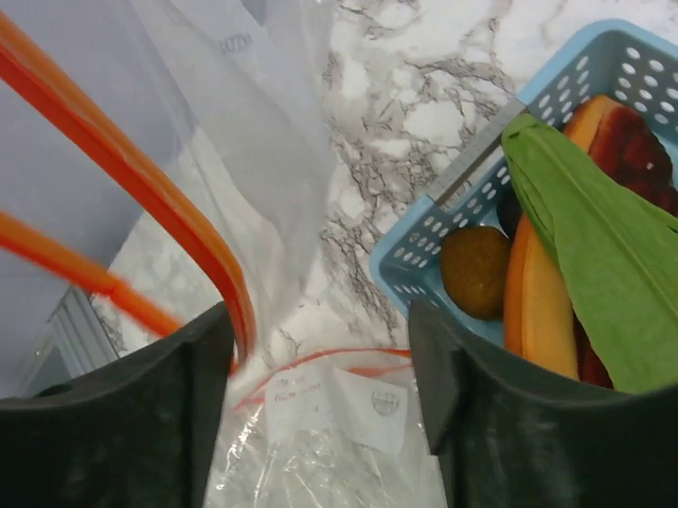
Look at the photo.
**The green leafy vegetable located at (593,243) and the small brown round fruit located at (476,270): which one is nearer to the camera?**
green leafy vegetable

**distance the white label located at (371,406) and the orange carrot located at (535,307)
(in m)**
0.144

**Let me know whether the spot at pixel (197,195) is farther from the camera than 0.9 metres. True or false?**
false

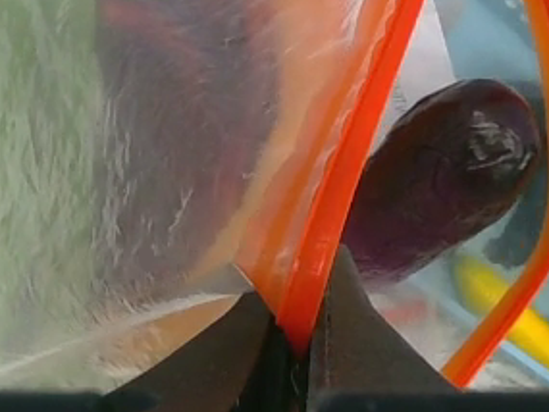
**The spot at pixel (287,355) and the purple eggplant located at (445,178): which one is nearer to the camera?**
spot at pixel (287,355)

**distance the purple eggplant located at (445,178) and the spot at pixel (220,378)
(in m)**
0.145

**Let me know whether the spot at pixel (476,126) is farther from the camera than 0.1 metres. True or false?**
true

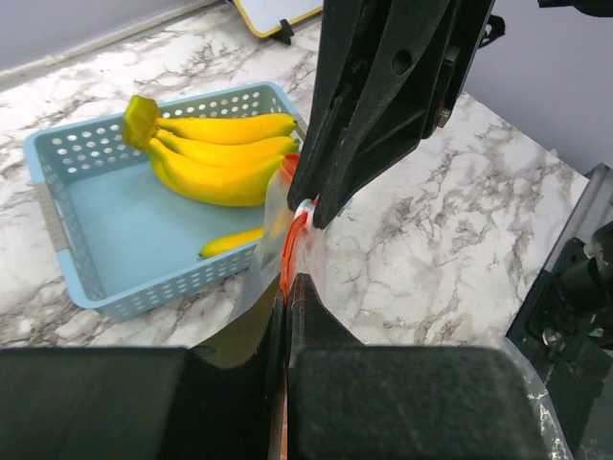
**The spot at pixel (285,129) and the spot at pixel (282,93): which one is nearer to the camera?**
spot at pixel (285,129)

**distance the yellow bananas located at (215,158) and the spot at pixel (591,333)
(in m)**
0.545

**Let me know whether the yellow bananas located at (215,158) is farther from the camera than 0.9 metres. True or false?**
false

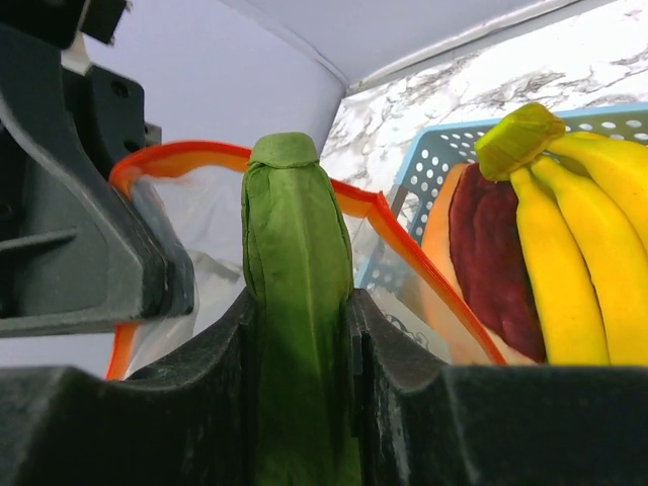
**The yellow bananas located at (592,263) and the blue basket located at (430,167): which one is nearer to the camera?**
yellow bananas

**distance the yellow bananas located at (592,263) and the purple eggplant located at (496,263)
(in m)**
0.063

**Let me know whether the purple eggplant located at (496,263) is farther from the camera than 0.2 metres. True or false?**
true

